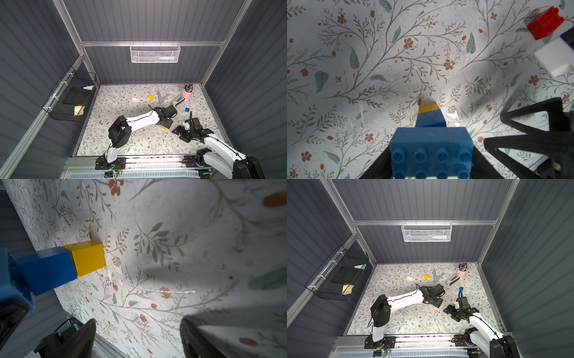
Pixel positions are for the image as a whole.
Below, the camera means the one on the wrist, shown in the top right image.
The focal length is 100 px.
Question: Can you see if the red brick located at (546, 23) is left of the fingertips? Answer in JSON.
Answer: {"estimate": false}

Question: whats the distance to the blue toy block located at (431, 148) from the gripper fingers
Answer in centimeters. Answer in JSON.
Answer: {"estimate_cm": 2.8}

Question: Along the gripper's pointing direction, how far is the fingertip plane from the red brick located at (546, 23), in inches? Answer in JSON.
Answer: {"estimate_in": 5.0}

